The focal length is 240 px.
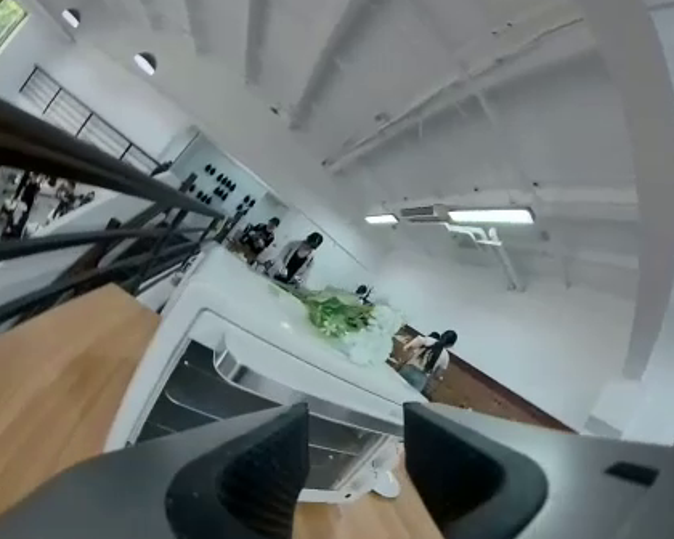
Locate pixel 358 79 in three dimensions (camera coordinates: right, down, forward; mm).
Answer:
(276, -2783, 3066)

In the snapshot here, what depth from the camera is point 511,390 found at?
2657 millimetres

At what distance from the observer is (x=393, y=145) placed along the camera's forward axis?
378.2 centimetres

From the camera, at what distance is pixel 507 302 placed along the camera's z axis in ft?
11.279

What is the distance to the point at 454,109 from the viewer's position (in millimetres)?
2412

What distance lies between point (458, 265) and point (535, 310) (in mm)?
1939

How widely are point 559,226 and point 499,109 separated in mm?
1643

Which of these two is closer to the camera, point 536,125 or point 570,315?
point 536,125

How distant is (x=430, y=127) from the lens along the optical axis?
2.908 meters

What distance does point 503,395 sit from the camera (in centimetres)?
270.8

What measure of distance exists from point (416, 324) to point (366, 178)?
11.307 ft

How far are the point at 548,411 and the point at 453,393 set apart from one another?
1.451 m

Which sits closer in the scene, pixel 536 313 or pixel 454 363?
pixel 536 313

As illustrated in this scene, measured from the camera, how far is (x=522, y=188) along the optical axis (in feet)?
8.193

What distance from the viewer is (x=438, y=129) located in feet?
9.312

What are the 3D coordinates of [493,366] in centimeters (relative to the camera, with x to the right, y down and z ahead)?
(234.8, 144.7, 306.2)

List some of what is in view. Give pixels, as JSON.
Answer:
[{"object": "oven", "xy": [220, 377]}]

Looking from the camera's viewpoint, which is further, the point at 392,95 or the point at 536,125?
the point at 392,95
